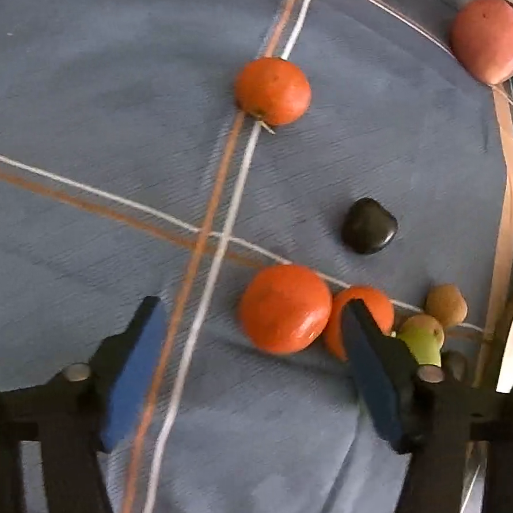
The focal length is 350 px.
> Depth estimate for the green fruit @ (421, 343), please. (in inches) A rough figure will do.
6
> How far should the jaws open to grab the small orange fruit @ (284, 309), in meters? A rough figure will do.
0.04
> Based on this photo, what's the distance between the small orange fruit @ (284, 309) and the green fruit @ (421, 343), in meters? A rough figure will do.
0.07
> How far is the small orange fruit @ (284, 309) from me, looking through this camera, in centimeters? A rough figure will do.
14
